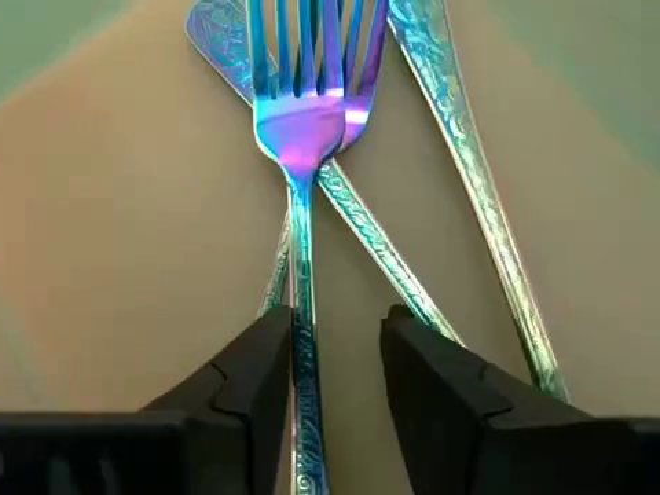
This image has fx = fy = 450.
[request] Measure the point at <158, 167> to the iridescent forks at <299, 117>, straight line.
(1) 2.0 centimetres
(2) 8.7 centimetres
(3) 1.0 centimetres
(4) 4.2 centimetres
[reply] 4
[request] From where this photo was taken, how far away is the iridescent forks at <299, 117>?
(1) 10.9 centimetres
(2) 23.3 centimetres
[reply] 1
[request] Give me the range from the camera to the point at <436, 255>.
(1) 18.5 centimetres
(2) 11.2 centimetres
[reply] 2
[request] I want to know how far the point at <281, 231> is from the camera.
(1) 7.1 centimetres
(2) 11.3 centimetres
[reply] 2
[request] Between the point at <436, 255> and the point at <407, 270>, what's the distance?
[reply] 1.1 centimetres
